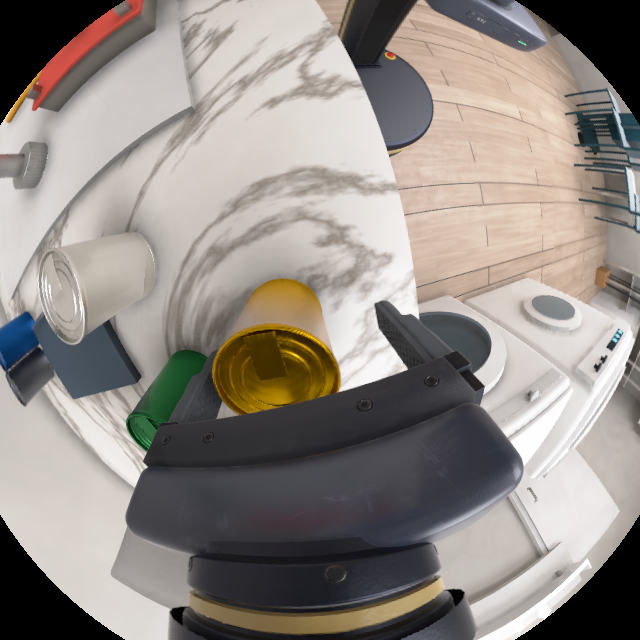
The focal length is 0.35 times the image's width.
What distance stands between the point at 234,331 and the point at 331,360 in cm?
4.6

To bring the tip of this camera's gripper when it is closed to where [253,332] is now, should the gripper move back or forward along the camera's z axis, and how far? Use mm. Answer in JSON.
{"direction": "back", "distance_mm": 62}

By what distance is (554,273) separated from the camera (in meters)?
1.19

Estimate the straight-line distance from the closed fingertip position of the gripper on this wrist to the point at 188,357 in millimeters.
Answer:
104

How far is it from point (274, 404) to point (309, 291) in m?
0.09

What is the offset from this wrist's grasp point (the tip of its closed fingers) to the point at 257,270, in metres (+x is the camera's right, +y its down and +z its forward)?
(-0.032, -0.050, 0.006)

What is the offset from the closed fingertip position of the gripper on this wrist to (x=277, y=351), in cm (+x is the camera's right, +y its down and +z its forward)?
(-0.4, 0.1, -6.0)

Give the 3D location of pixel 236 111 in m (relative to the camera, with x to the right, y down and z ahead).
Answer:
(-0.062, -0.154, 0.108)

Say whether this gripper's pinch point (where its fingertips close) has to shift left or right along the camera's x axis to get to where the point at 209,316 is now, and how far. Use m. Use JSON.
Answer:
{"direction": "left", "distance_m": 0.077}

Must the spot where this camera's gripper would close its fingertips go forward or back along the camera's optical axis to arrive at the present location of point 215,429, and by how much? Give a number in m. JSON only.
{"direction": "back", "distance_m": 0.092}

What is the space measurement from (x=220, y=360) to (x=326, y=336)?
0.05 metres

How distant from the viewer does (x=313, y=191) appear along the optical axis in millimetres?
142

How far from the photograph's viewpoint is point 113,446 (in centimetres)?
24.5

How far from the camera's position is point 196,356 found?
0.18 meters

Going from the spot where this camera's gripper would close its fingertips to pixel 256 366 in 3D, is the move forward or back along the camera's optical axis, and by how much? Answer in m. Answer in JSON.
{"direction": "back", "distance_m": 0.057}

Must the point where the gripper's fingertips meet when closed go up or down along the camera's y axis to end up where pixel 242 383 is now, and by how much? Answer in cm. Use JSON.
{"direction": "down", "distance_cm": 1.8}

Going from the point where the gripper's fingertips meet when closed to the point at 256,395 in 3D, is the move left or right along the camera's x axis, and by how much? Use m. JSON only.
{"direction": "left", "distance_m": 0.018}

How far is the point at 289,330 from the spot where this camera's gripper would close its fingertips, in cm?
6.6

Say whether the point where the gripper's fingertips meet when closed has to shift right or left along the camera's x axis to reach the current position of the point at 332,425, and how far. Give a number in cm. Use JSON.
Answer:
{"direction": "right", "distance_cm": 1.8}

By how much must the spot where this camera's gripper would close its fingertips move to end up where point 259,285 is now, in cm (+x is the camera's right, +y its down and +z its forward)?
(-3.1, -3.9, 1.1)
